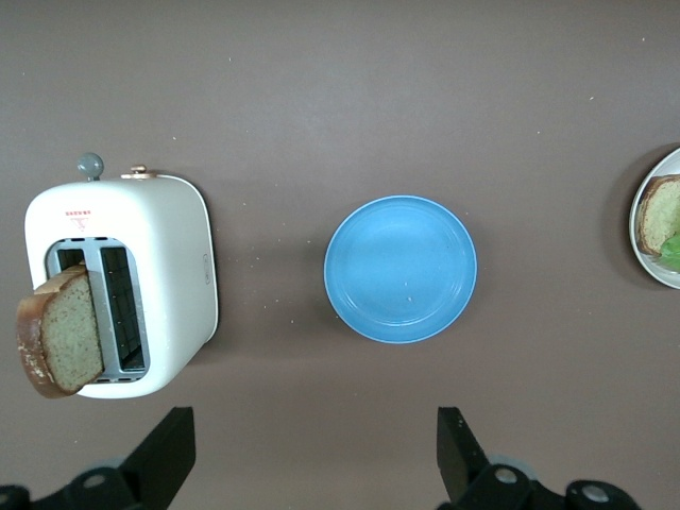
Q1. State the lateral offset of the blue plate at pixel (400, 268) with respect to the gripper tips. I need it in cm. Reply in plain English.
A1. Compared with the fingertips, the blue plate sits off to the side by 8.5 cm to the right.

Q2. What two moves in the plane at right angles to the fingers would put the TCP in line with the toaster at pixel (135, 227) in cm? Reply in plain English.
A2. The horizontal and vertical correction to target the toaster is 18.7 cm to the left and 7.2 cm up.

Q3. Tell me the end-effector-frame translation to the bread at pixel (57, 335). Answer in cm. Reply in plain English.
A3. The TCP reaches the bread at pixel (57, 335) after a tool-frame translation of 23.9 cm to the left, 2.1 cm down and 19.0 cm forward.

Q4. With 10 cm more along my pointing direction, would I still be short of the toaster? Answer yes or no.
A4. yes

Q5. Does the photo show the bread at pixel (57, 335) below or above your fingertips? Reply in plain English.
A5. The bread at pixel (57, 335) appears above the fingertips in the photo.

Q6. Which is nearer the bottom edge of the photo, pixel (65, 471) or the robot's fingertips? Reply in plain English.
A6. Pixel (65, 471) is nearer the bottom of the photo than the robot's fingertips.

